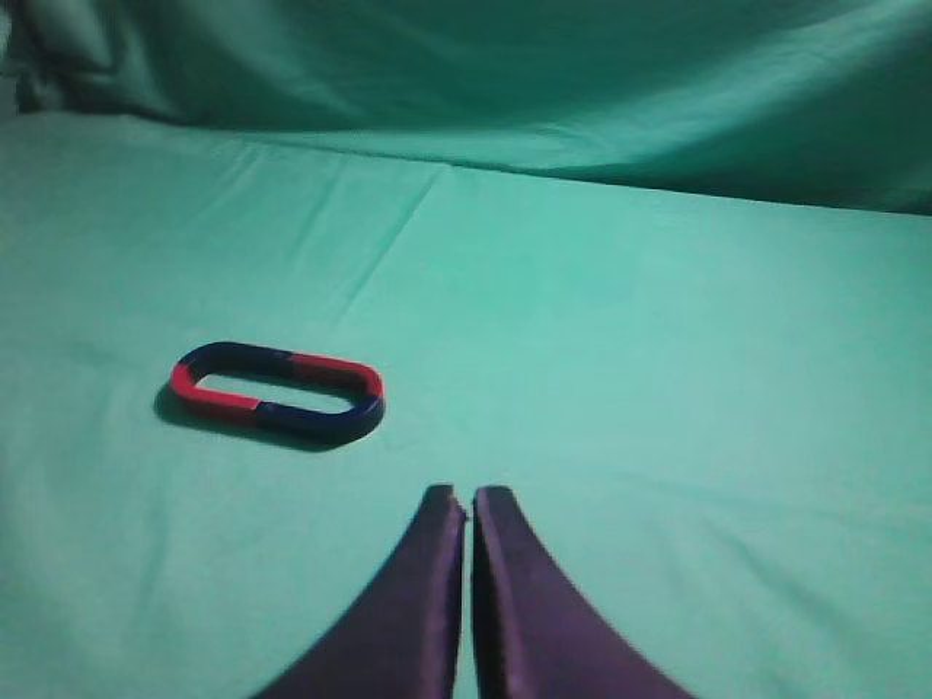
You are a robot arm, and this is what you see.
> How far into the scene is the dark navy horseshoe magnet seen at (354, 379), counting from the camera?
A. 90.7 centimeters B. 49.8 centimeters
B
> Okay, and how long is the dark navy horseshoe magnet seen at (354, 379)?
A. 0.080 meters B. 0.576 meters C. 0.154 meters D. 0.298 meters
C
